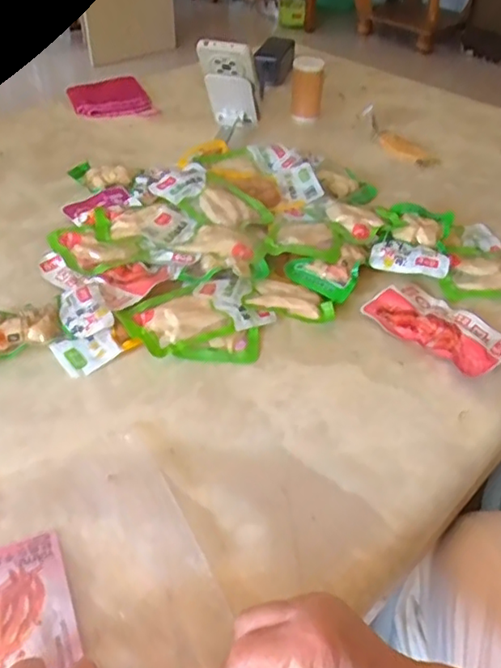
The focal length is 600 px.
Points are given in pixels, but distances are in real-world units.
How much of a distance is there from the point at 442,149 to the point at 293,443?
0.66m

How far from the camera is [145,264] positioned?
0.64 metres

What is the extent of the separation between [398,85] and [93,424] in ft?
2.86

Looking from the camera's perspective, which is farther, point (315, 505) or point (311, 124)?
point (311, 124)

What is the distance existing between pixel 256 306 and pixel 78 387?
0.18 metres

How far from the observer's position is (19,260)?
2.151 feet

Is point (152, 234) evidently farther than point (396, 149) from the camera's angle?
No

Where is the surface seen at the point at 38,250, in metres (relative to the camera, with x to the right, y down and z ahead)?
(-0.233, -0.092, 0.668)

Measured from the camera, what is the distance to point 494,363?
0.54 meters

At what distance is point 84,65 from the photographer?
236.3 centimetres

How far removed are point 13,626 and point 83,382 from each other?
20.6cm

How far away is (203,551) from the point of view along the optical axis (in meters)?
0.41

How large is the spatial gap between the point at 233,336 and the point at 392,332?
0.16 metres

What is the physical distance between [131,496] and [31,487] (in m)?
0.08

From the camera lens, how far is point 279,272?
64.3cm

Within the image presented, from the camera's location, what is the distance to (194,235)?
2.127 ft

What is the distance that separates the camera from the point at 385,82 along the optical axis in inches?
42.38

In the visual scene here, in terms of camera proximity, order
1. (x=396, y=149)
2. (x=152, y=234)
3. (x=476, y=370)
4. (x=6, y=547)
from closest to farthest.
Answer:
(x=6, y=547), (x=476, y=370), (x=152, y=234), (x=396, y=149)

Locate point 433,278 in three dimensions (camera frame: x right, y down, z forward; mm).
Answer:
(193, -58, 625)

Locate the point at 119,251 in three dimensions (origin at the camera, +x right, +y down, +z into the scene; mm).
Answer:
(-140, -88, 645)

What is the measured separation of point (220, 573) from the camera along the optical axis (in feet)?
1.31

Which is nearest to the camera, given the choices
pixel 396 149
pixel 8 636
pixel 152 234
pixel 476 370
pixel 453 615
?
pixel 8 636

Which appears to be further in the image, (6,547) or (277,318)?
(277,318)
